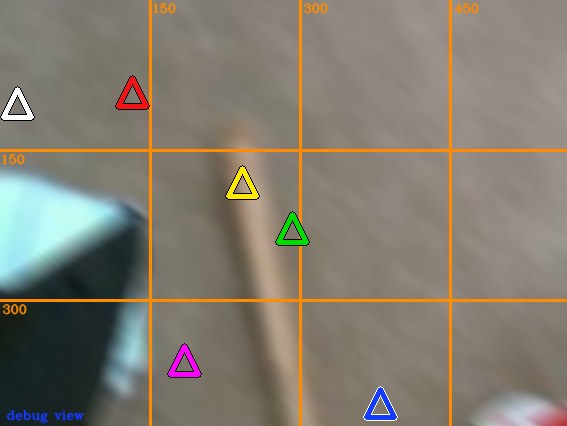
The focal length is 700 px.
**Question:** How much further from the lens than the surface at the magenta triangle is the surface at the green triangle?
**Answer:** approx. 5.8 centimetres

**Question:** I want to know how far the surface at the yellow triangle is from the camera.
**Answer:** approx. 35.8 centimetres

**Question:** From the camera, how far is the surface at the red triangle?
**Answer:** approx. 37.7 centimetres

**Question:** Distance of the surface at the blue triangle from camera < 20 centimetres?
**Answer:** no

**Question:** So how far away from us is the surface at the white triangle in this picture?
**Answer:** approx. 34.8 centimetres

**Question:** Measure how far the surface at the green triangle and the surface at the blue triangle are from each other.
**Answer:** approx. 8.5 centimetres

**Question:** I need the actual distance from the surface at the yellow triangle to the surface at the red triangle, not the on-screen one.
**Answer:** approx. 7.0 centimetres

